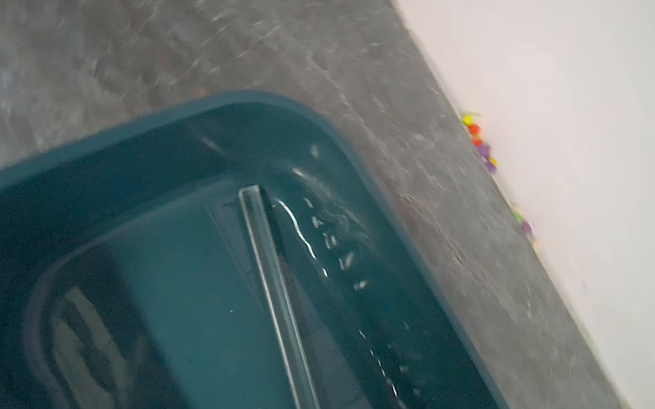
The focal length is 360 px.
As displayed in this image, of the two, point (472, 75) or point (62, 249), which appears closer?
point (62, 249)

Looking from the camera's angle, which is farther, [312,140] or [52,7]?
[52,7]

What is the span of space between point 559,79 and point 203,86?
0.257 m

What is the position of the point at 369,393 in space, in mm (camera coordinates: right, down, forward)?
(24, 99, 197)

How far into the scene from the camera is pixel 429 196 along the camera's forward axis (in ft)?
0.899

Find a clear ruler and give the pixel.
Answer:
(282, 319)

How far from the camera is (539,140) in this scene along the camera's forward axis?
1.001 feet

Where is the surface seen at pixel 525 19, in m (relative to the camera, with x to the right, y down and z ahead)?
(0.151, -0.131, 0.289)

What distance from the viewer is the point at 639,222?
0.265 meters

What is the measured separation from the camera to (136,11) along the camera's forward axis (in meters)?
0.220

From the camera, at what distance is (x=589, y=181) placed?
0.929ft

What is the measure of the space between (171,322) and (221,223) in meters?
0.053

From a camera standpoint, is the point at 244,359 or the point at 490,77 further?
the point at 490,77

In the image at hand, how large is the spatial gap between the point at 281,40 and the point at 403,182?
4.92 inches

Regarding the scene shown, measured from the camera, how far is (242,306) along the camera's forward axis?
186 mm

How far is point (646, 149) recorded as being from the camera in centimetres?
25.1

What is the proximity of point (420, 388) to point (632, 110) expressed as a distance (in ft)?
0.738

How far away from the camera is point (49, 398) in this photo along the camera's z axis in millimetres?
144
